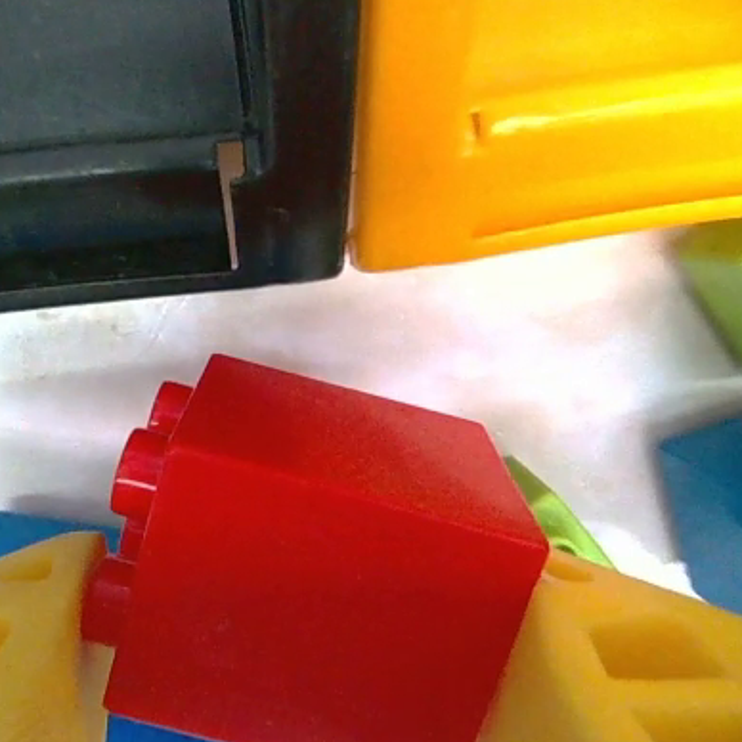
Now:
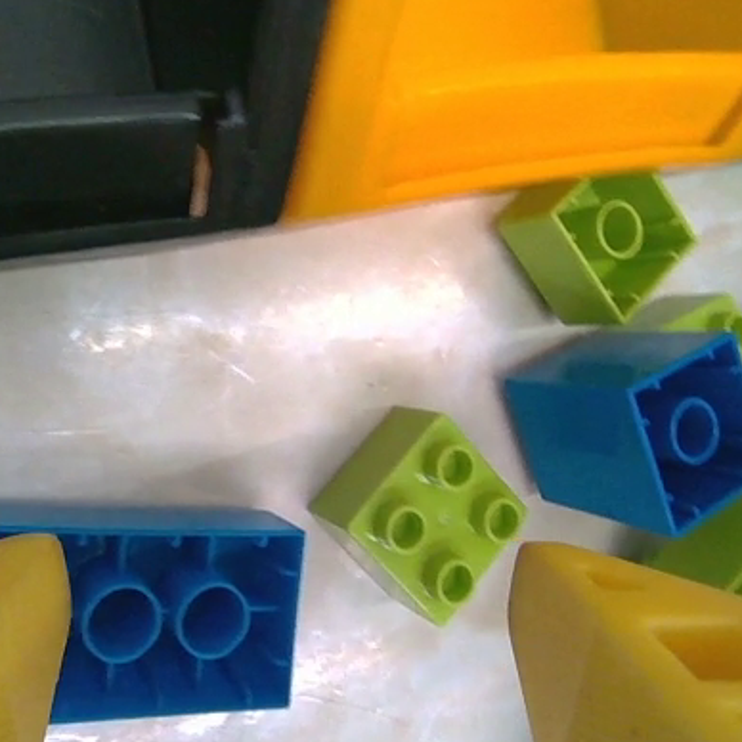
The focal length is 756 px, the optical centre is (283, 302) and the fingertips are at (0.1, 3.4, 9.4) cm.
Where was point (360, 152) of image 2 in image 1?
[436, 199]
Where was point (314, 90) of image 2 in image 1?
[357, 136]
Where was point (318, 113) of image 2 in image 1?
[368, 160]
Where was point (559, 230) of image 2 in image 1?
out of view
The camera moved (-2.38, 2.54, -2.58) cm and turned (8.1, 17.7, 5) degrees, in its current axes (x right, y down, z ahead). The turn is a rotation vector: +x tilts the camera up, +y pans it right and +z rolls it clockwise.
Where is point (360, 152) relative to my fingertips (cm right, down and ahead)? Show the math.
Match in image 1: (436, 199)
Lens distortion: small
Corrected for the turn = (436, 199) rotated by (-8.1, -17.7, -5) degrees = (195, 305)
Shift in x = 195 − 360 = -165 px
Pixels from centre = 195 − 283 = -88 px
Depth = (focal length × move right − pixels from centre × move ahead) / shift = (756 × (-2.38) − (-88) × (-2.58)) / (-165) = (-1799.28 − 227.04) / (-165) = -2026.32 / (-165) = 12.3 cm
Right of the camera = (x − centre x) × depth / focal length = (360 − 283) × 12.3 / 756 = 1.3 cm
Down from the camera = (y − centre y) × depth / focal length = (152 − 302) × 12.3 / 756 = -2.4 cm
Offset = (right, down, depth) − fingertips = (1.3, -2.4, 12.3) − (0.1, 3.4, 9.4) = (1.2, -5.8, 2.9) cm
Between the fingers? no
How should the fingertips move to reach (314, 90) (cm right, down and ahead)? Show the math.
Match in image 1: (357, 136)
Lens distortion: small
Corrected for the turn = (357, 136) rotated by (-8.1, -17.7, -5) degrees = (111, 248)
Shift in x = 111 − 314 = -203 px
Pixels from centre = 111 − 283 = -172 px
Depth = (focal length × move right − pixels from centre × move ahead) / shift = (756 × (-2.38) − (-172) × (-2.58)) / (-203) = (-1799.28 − 443.76) / (-203) = -2243.04 / (-203) = 11.0 cm
Right of the camera = (x − centre x) × depth / focal length = (314 − 283) × 11.0 / 756 = 0.5 cm
Down from the camera = (y − centre y) × depth / focal length = (90 − 302) × 11.0 / 756 = -3.1 cm
Offset = (right, down, depth) − fingertips = (0.5, -3.1, 11.0) − (0.1, 3.4, 9.4) = (0.4, -6.5, 1.6) cm
Between the fingers? no
